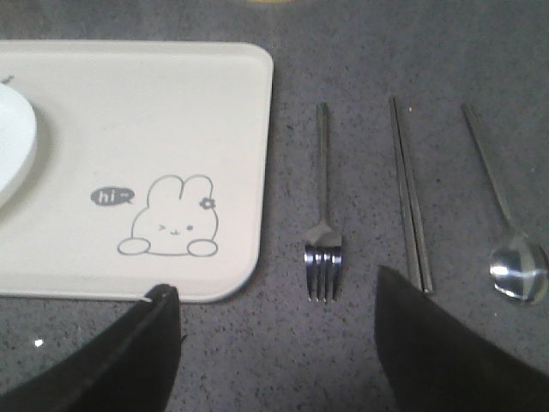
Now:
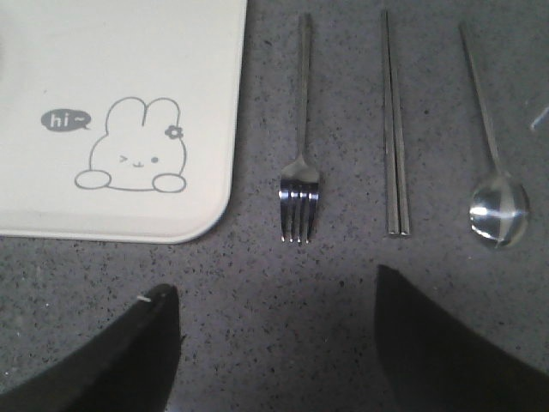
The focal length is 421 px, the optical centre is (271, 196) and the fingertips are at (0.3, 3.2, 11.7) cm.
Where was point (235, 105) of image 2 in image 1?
[262, 178]
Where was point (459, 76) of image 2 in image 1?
[466, 149]
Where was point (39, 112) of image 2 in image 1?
[89, 190]
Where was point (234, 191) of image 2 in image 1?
[262, 254]
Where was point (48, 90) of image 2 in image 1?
[98, 172]
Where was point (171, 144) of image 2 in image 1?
[205, 214]
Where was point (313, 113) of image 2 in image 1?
[333, 184]
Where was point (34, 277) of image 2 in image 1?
[75, 337]
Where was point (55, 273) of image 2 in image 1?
[94, 332]
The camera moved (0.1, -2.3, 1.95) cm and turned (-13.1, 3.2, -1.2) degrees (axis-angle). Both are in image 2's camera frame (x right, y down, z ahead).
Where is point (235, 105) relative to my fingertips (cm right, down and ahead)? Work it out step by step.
In image 1: (262, 178)
Lens distortion: small
With the camera's turn undone = (262, 178) rotated by (13.1, -3.2, 1.2) degrees = (239, 78)
Disparity in y = 78 - 105 = -27 px
Pixels from centre = 78 - 196 = -118 px
Depth = (focal length * move down - pixels from centre * move ahead) / disparity = (421 * (-2.3) - (-118) * 1.95) / (-27) = (-968.3 - (-230.1)) / (-27) = -738.2 / (-27) = 27.3 cm
Right of the camera = (x - centre x) * depth / focal length = (235 - 271) * 27.3 / 421 = -2.3 cm
Down from the camera = (y - centre y) * depth / focal length = (105 - 196) * 27.3 / 421 = -5.9 cm
Offset = (right, down, depth) - fingertips = (-2.3, -5.9, 27.3) - (0.3, 3.2, 11.7) = (-2.6, -9.1, 15.6) cm
Between the fingers? no
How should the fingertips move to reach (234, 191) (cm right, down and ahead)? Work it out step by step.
In image 1: (262, 254)
Lens distortion: small
With the camera's turn undone = (262, 254) rotated by (13.1, -3.2, 1.2) degrees = (238, 157)
Disparity in y = 157 - 191 = -34 px
Pixels from centre = 157 - 196 = -39 px
Depth = (focal length * move down - pixels from centre * move ahead) / disparity = (421 * (-2.3) - (-39) * 1.95) / (-34) = (-968.3 - (-76.05)) / (-34) = -892.25 / (-34) = 26.2 cm
Right of the camera = (x - centre x) * depth / focal length = (234 - 271) * 26.2 / 421 = -2.3 cm
Down from the camera = (y - centre y) * depth / focal length = (191 - 196) * 26.2 / 421 = -0.3 cm
Offset = (right, down, depth) - fingertips = (-2.3, -0.3, 26.2) - (0.3, 3.2, 11.7) = (-2.6, -3.5, 14.5) cm
Between the fingers? no
